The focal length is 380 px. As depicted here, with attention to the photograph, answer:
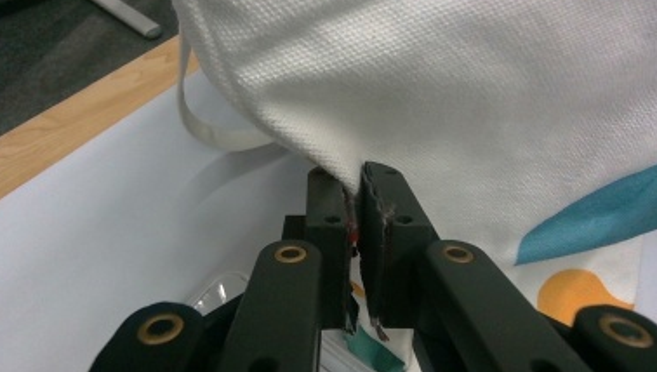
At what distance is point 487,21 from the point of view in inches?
4.53

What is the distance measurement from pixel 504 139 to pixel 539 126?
0.052 feet

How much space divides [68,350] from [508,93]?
0.253 meters

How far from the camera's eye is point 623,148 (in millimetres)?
142

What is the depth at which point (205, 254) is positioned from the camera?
0.248 metres

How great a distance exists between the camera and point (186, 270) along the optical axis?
0.240 metres

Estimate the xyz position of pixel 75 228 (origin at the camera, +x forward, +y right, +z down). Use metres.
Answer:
(0.248, -0.171, 0.029)

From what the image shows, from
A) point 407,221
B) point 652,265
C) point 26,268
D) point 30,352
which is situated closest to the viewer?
point 407,221

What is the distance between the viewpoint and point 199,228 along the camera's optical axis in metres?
0.258

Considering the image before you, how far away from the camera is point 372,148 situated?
0.389ft

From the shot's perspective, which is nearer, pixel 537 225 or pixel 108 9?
pixel 537 225

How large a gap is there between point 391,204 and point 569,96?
0.261 feet

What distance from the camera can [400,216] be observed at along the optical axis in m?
0.083

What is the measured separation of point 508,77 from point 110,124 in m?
0.325

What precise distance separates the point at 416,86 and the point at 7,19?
179.2 centimetres

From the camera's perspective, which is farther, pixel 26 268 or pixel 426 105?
pixel 26 268

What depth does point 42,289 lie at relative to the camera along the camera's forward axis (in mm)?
223

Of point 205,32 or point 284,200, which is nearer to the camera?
point 205,32

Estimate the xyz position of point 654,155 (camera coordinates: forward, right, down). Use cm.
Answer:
(14.4, 12.1, -1.1)

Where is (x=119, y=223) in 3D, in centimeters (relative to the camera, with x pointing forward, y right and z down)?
(25.4, -14.4, 2.6)

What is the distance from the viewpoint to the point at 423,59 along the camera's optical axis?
0.117 metres

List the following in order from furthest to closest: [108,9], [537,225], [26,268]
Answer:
[108,9], [26,268], [537,225]

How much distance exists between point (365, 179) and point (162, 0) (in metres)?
1.719
